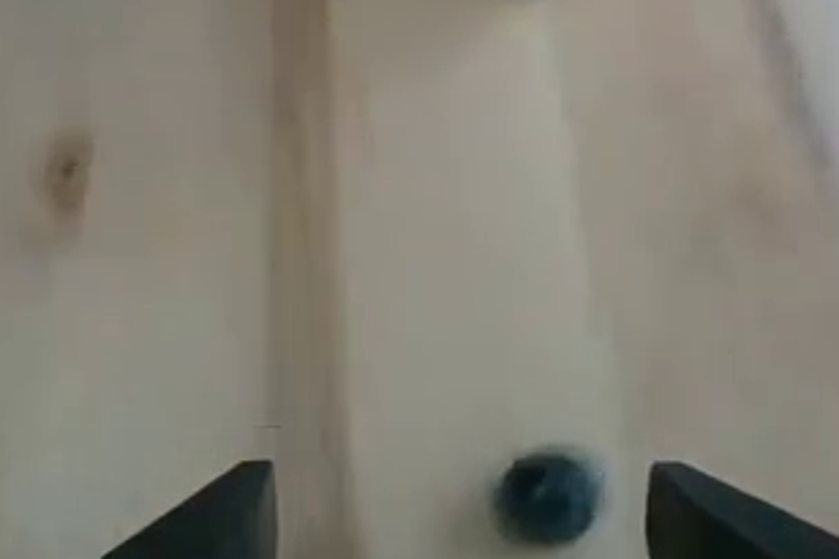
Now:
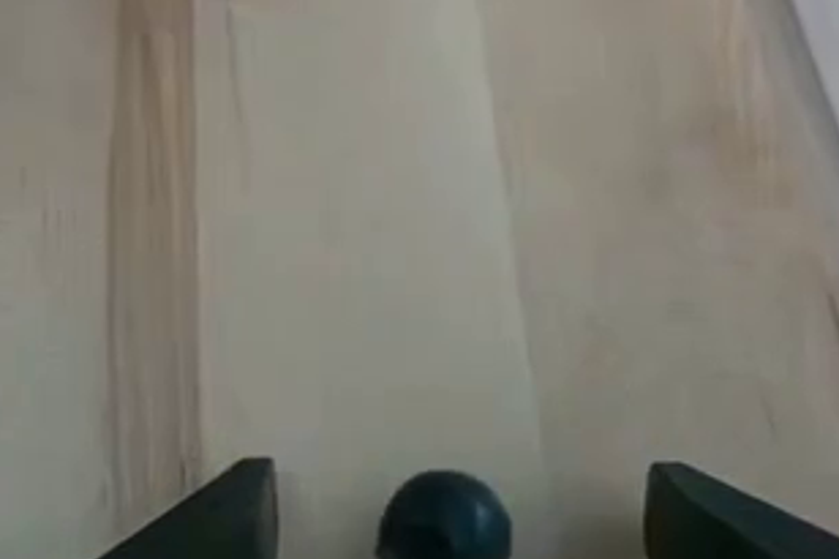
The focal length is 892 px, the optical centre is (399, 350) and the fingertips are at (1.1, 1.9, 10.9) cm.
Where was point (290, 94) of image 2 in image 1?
[413, 165]
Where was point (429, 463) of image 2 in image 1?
[531, 446]
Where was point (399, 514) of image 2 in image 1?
[508, 483]
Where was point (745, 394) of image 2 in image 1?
[780, 405]
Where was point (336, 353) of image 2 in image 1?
[453, 360]
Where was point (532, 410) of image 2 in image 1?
[607, 410]
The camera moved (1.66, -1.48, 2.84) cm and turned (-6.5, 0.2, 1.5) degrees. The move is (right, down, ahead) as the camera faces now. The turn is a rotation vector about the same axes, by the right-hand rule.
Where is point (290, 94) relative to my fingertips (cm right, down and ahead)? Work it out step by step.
Match in image 1: (413, 165)
Lens distortion: small
Without the rotation = (413, 165) rotated by (6.5, -0.2, -1.5) degrees = (404, 56)
Disparity in x = 404 - 290 = 114 px
Pixels from centre = 404 - 399 = 5 px
Depth = (focal length * move right - pixels from centre * move ahead) / disparity = (892 * 1.66 - 5 * 2.84) / 114 = (1480.72 - 14.2) / 114 = 1466.52 / 114 = 12.9 cm
Right of the camera = (x - centre x) * depth / focal length = (290 - 399) * 12.9 / 892 = -1.6 cm
Down from the camera = (y - centre y) * depth / focal length = (94 - 350) * 12.9 / 892 = -3.7 cm
From the fingertips = (right, down, depth) - fingertips = (-1.6, -3.7, 12.9) - (1.1, 1.9, 10.9) = (-2.7, -5.6, 2.0) cm
Between the fingers? no
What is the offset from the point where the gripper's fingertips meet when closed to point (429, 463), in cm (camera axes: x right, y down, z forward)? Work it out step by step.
Match in image 1: (531, 446)
Lens distortion: small
Without the rotation = (531, 446) rotated by (6.5, -0.2, -1.5) degrees = (528, 341)
Disparity in y = 341 - 463 = -122 px
Pixels from centre = 341 - 350 = -9 px
Depth = (focal length * move down - pixels from centre * move ahead) / disparity = (892 * (-1.48) - (-9) * 2.84) / (-122) = (-1320.16 - (-25.56)) / (-122) = -1294.6 / (-122) = 10.6 cm
Right of the camera = (x - centre x) * depth / focal length = (429 - 399) * 10.6 / 892 = 0.4 cm
Down from the camera = (y - centre y) * depth / focal length = (463 - 350) * 10.6 / 892 = 1.3 cm
From the fingertips = (right, down, depth) - fingertips = (0.4, 1.3, 10.6) - (1.1, 1.9, 10.9) = (-0.7, -0.6, -0.3) cm
Between the fingers? yes
